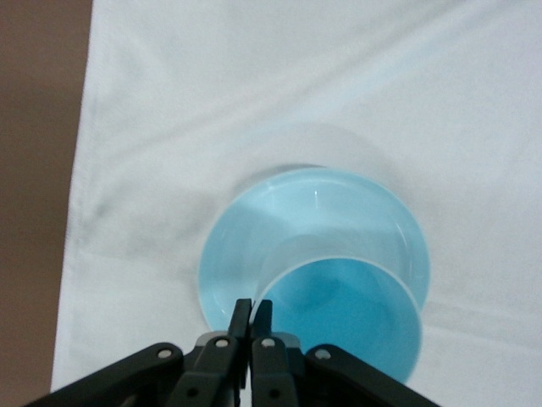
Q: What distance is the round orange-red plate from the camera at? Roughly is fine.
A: There isn't a round orange-red plate in this view.
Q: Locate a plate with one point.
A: column 246, row 246
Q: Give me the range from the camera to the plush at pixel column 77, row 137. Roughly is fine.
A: I can't tell, because I don't see any plush.
